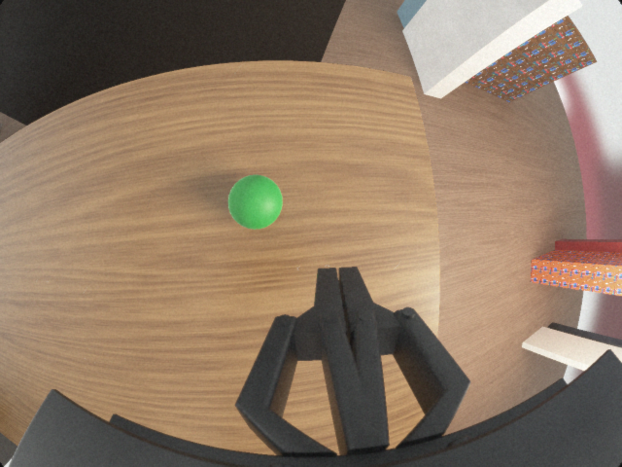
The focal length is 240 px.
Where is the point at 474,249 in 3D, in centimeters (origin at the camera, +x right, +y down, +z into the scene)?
(104.2, 10.2, 128.1)

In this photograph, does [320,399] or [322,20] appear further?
[322,20]

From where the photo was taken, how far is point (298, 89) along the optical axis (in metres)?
0.212

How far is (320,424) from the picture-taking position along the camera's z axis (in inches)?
8.41

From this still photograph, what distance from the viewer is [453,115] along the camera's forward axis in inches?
49.97

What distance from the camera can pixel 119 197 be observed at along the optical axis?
17.7 cm

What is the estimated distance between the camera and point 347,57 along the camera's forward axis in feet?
3.701

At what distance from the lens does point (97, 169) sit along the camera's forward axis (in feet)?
0.561

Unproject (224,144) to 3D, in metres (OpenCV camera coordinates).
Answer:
(-0.078, -0.081, 0.198)

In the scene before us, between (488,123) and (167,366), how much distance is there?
2136mm

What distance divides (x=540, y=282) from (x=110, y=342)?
246.0 cm

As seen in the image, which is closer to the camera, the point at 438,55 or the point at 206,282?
the point at 206,282

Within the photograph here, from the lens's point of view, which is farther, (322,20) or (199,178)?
(322,20)

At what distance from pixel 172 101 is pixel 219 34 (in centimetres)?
48.0

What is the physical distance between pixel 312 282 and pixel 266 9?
61.2cm

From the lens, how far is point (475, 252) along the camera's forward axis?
128.3 cm

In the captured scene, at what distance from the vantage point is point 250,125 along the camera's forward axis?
0.203 meters
